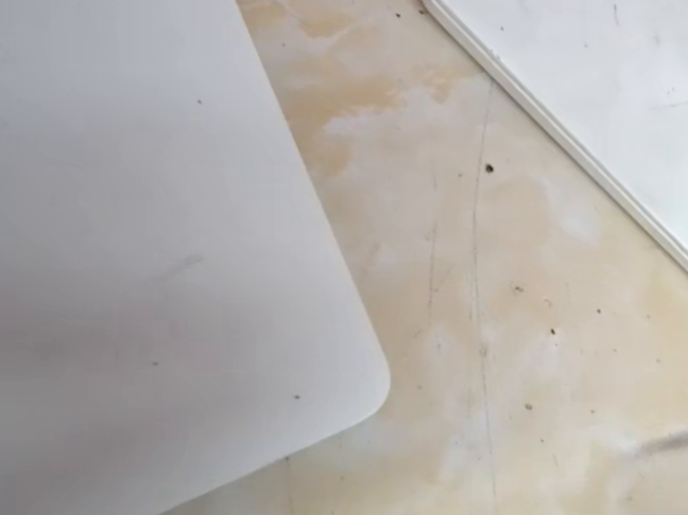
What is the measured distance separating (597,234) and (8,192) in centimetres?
14.6

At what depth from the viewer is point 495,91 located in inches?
8.91

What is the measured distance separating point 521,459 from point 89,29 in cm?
14.2

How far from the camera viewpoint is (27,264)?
18.2 centimetres

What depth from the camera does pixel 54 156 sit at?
189mm

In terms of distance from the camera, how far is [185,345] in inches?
7.10

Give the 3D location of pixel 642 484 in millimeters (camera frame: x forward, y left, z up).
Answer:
(196, -86, -63)

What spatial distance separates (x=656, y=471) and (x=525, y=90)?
115 mm

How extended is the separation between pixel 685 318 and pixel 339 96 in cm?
12.2

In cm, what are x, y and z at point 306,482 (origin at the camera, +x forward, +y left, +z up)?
(18.8, 0.7, -5.2)

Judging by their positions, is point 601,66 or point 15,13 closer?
point 15,13

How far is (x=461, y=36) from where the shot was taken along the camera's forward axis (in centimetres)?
22.0

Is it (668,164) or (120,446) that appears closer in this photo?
(120,446)

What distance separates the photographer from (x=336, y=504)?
187 mm

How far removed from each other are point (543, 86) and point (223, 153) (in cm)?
9.0

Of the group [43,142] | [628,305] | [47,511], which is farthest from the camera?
[628,305]

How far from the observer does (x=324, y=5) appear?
226 millimetres

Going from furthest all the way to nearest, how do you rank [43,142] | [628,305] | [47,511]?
[628,305] → [43,142] → [47,511]

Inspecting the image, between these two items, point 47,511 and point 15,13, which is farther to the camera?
point 15,13

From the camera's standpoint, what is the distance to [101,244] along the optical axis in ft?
0.606

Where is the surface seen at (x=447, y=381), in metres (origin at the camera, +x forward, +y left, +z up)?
(0.199, -0.029, -0.032)

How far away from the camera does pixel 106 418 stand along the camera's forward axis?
0.573ft
